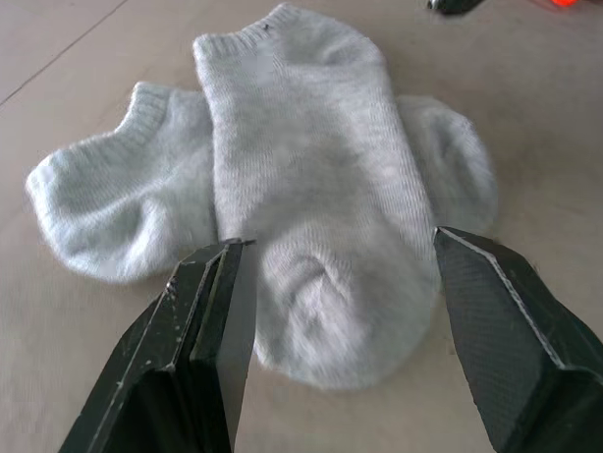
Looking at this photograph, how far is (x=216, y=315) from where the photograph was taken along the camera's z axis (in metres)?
0.07

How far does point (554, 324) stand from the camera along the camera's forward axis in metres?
0.06

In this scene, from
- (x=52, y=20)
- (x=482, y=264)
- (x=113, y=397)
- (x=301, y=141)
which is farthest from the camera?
(x=52, y=20)

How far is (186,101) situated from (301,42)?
70mm

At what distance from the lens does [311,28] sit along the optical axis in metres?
0.21

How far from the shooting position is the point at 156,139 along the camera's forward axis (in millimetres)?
182

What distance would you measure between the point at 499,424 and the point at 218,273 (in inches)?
2.27

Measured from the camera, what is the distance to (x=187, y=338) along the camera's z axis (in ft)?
0.20

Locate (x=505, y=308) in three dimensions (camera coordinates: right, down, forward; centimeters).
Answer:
(3.6, 1.4, 6.8)

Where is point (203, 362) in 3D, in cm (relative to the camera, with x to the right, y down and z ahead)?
(-1.5, 2.0, 5.8)

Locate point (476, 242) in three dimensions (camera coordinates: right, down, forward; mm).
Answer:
(38, 3, 84)

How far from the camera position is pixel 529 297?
66mm

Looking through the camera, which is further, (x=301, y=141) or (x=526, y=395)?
(x=301, y=141)

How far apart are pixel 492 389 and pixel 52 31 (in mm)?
299

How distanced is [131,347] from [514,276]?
6.7 cm

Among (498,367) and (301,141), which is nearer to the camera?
(498,367)

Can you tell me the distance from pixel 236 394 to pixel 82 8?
11.19 inches

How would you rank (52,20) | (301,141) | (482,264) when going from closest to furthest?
(482,264)
(301,141)
(52,20)

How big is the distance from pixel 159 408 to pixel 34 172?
0.15 m

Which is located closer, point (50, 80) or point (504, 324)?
point (504, 324)

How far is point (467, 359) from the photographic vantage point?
83 millimetres

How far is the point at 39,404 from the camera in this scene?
0.15 m

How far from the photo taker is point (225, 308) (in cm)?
6.7
